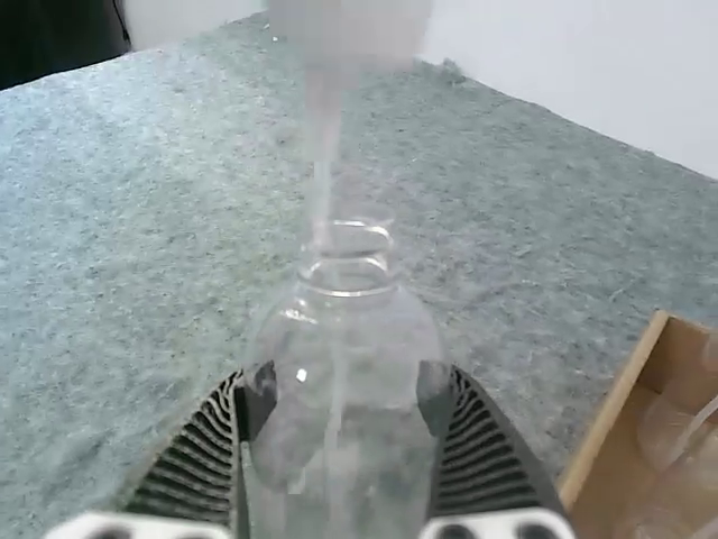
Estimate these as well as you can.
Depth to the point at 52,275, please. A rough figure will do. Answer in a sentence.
Judging by eye, the point at 52,275 is 30 centimetres from the camera.
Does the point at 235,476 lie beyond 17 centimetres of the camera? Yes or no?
no
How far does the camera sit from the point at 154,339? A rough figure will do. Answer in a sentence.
Along the camera's viewing axis, the point at 154,339 is 27 centimetres out.
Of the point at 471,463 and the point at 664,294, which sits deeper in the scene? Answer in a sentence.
Between the point at 471,463 and the point at 664,294, the one lying at greater depth is the point at 664,294.
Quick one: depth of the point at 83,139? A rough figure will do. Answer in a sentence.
The distance from the camera to the point at 83,139 comes out to 38 centimetres.
